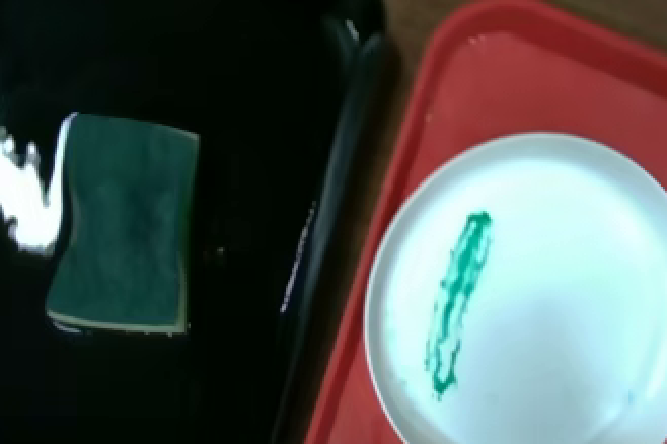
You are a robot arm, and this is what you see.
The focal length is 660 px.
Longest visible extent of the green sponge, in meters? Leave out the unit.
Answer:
0.095
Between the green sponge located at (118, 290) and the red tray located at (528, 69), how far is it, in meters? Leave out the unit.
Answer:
0.231
